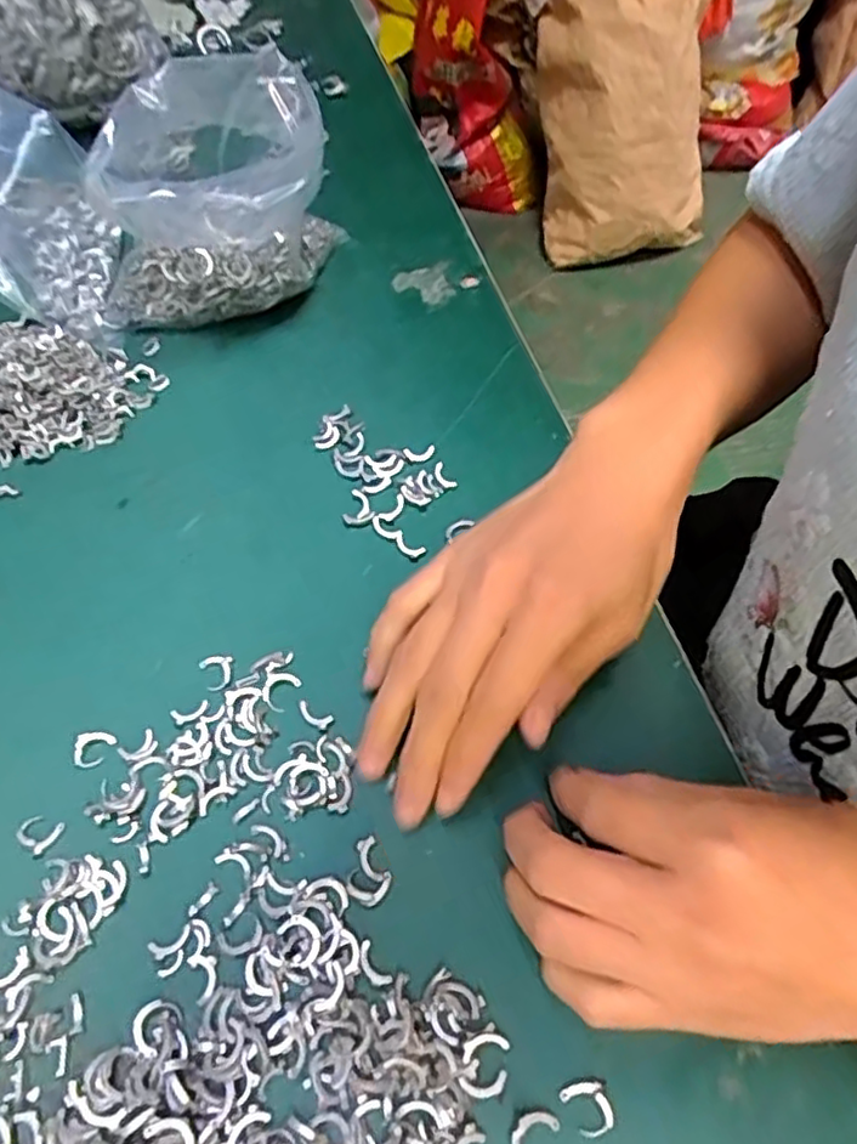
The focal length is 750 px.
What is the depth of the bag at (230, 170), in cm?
36.5
